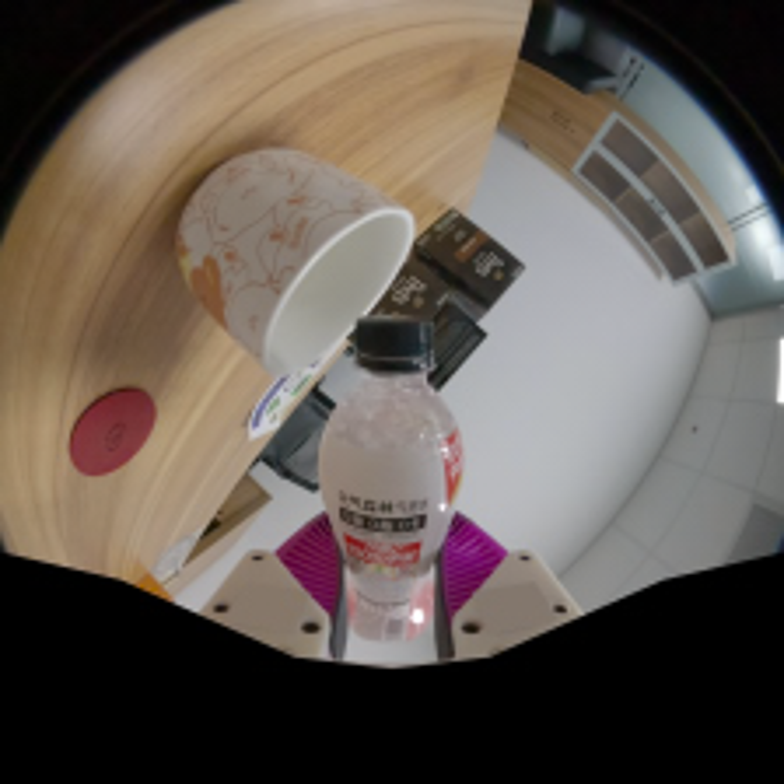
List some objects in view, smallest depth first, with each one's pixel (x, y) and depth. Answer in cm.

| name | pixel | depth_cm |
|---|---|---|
| white patterned paper cup | [288, 250] | 8.1 |
| black box | [456, 334] | 40.1 |
| black box | [460, 250] | 40.6 |

